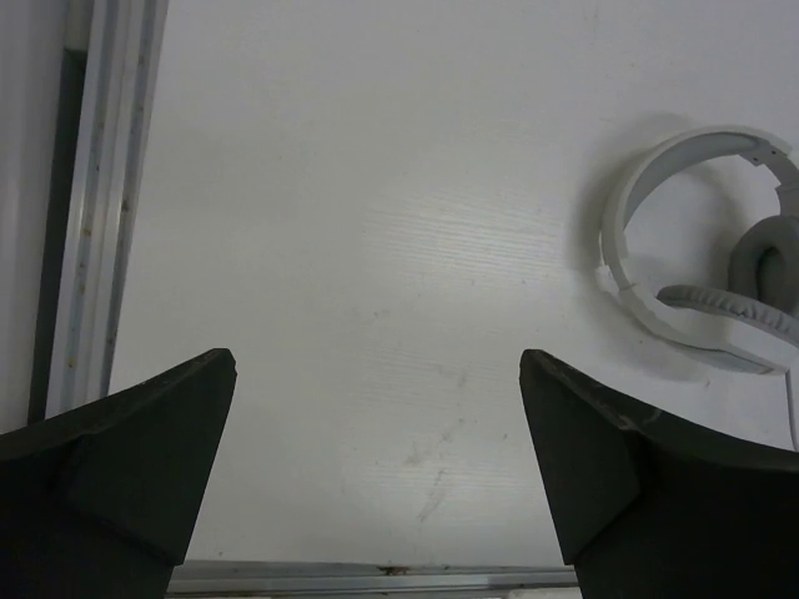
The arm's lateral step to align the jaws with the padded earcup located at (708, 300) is 258 millimeters right.
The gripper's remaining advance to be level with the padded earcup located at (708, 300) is 172 millimeters.
